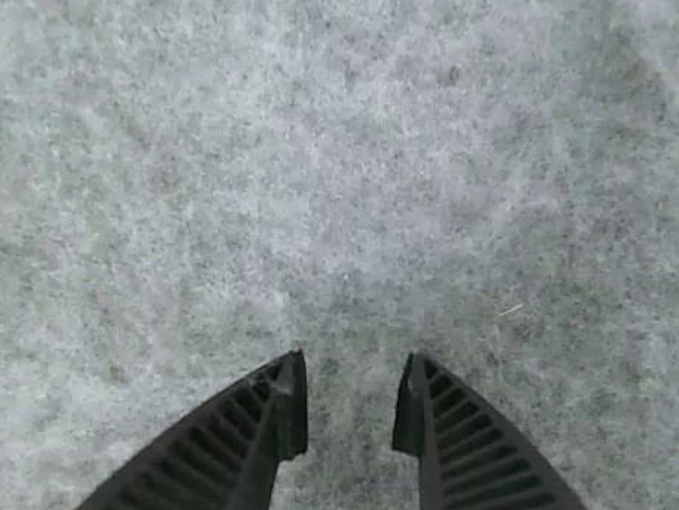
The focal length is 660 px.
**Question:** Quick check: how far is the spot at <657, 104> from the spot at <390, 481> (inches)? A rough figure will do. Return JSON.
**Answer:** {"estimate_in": 4}

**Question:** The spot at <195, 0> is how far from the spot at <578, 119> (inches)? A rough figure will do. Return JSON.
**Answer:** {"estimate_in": 4}

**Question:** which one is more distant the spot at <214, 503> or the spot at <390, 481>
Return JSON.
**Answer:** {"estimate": "spot at <390, 481>"}

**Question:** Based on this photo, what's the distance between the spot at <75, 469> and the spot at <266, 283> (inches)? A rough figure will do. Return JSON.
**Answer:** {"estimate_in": 2}

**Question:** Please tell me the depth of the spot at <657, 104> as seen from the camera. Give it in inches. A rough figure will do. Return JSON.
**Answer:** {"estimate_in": 6}

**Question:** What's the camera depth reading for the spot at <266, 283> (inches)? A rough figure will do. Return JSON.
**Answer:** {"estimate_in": 6}

